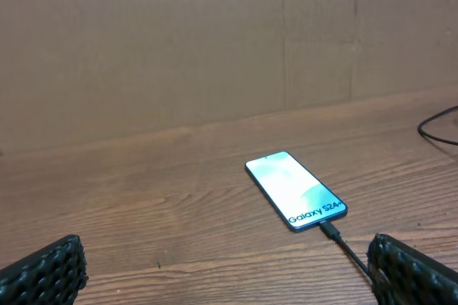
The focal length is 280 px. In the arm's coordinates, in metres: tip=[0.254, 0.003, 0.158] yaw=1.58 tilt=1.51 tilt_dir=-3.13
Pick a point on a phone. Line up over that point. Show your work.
Phone: pixel (306, 203)
Going straight down, the gripper lands: below the image
Offset right in the image ≈ 0.090 m
Offset up in the image ≈ 0.198 m
Image right, in the arm's axes = (cos(yaw), sin(yaw)) = (cos(1.58), sin(1.58)) = (-0.009, 1.000)
Image up, in the arm's axes = (-sin(yaw), cos(yaw)) = (-1.000, -0.009)
Move = offset right · image right + offset up · image up = 0.090 · (-0.009, 1.000) + 0.198 · (-1.000, -0.009) = (-0.199, 0.088) m
Target = tip + move = (0.254, 0.003) + (-0.199, 0.088) = (0.055, 0.091) m
Distance to move = √((-0.199)² + 0.088²) = 0.218 m
Lined up before moving (within 0.02 m)? 0.218 ≥ 0.02, so no
